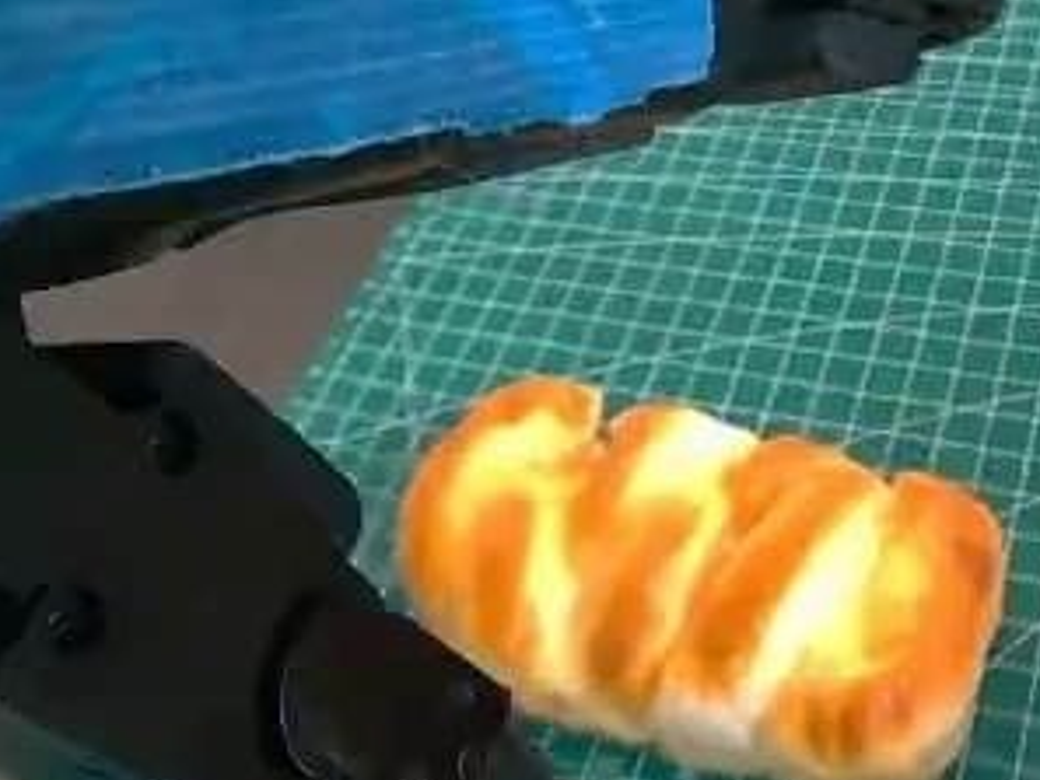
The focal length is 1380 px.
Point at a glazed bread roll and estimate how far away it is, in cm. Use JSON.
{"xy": [709, 592], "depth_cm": 23.1}
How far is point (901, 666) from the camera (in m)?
0.220
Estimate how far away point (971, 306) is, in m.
0.315
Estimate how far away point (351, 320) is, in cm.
34.3
